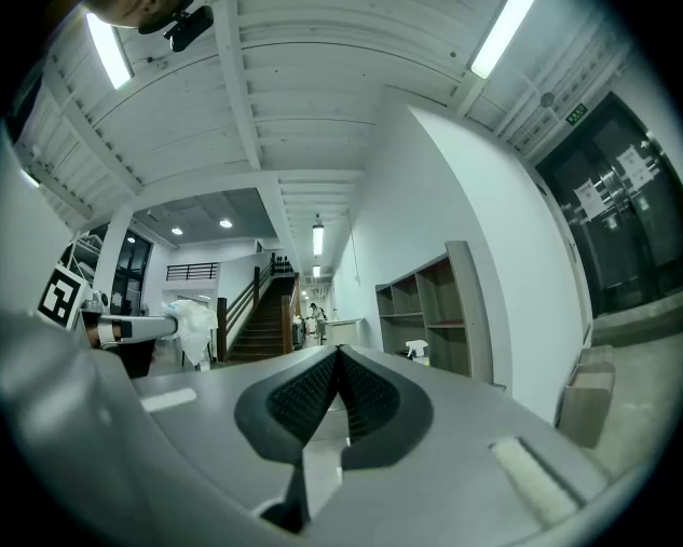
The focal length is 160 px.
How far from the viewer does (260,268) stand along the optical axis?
553.1 cm

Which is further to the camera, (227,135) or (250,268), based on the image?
(250,268)

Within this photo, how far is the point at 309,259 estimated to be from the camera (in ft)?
15.30

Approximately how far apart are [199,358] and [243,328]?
4.19 metres

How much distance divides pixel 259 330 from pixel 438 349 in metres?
3.81

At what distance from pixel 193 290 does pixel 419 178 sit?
8808mm

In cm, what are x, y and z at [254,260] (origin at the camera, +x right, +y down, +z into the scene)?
(-287.1, -41.7, 497.9)

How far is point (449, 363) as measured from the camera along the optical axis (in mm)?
688

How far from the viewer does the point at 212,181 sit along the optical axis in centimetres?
143.7

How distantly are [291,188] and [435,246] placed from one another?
6.789ft

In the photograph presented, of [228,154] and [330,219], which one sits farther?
[330,219]

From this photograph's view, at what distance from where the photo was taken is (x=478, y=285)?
0.54 meters

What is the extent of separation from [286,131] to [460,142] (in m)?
1.56

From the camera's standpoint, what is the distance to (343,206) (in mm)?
2609

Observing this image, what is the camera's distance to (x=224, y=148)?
129.4 centimetres

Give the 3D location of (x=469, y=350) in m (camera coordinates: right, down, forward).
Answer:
(0.457, 0.276, 0.464)

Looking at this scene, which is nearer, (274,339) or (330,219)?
(330,219)

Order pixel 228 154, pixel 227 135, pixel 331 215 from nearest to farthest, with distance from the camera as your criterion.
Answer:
pixel 227 135
pixel 228 154
pixel 331 215

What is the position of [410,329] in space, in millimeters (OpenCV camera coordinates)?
(490, 401, 1079)

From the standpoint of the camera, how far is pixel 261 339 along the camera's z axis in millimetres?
3234

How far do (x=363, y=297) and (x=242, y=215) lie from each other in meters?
6.66

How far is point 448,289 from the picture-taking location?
2.399 feet

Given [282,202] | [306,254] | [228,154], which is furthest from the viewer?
[306,254]
